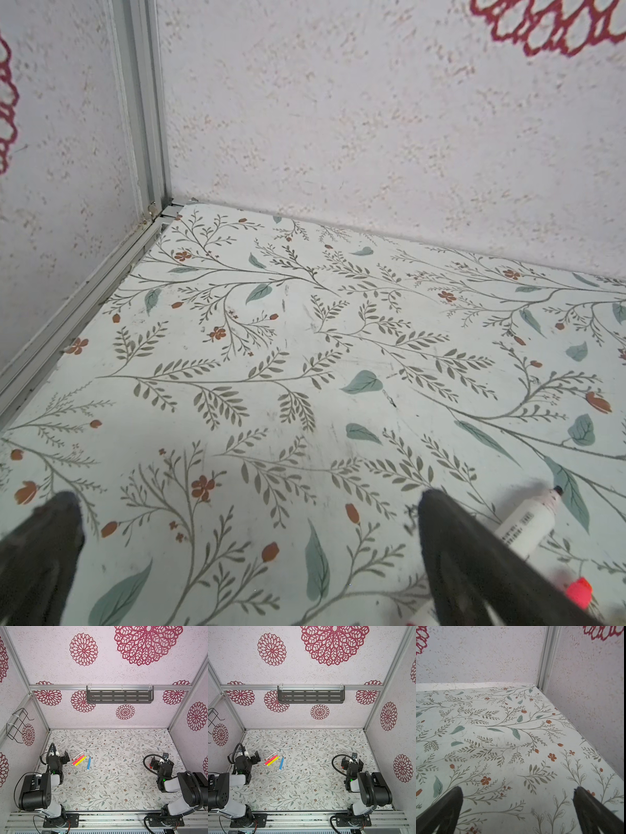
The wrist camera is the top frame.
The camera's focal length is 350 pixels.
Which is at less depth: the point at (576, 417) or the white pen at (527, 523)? the white pen at (527, 523)
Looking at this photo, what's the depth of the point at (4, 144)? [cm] about 22.8 cm
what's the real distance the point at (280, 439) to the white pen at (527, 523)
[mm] about 136 mm
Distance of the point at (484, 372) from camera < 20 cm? nope
